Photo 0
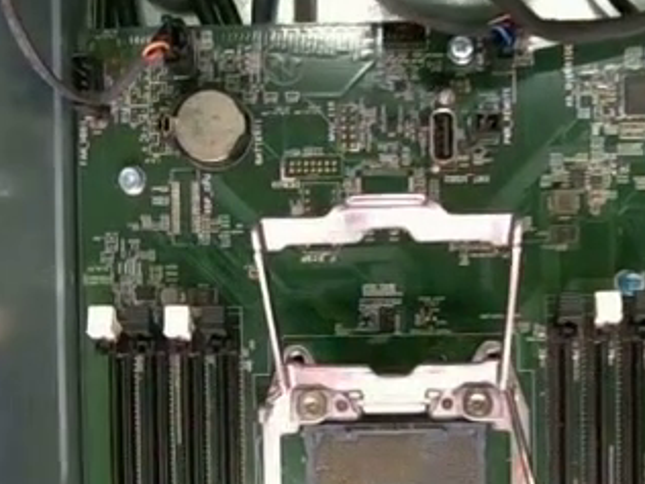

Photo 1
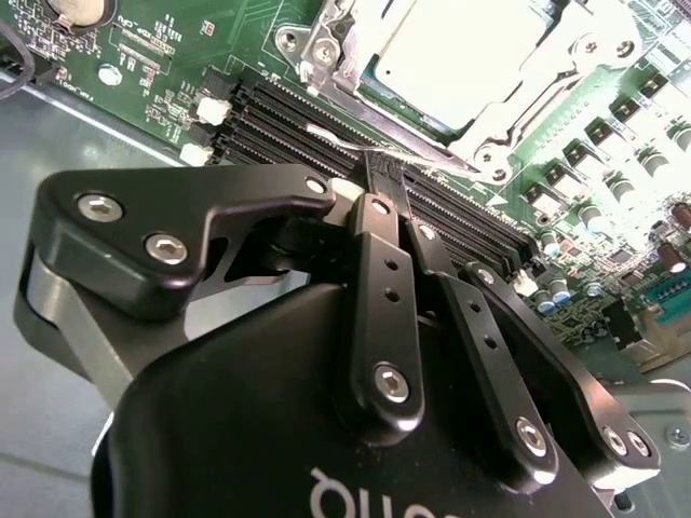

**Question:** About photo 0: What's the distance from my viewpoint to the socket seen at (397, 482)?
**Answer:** Around 22.4 cm.

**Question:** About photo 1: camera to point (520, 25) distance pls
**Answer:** Around 13.1 cm.

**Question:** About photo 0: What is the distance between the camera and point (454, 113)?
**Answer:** Around 22.0 cm.

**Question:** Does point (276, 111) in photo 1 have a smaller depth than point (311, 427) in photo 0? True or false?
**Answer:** True.

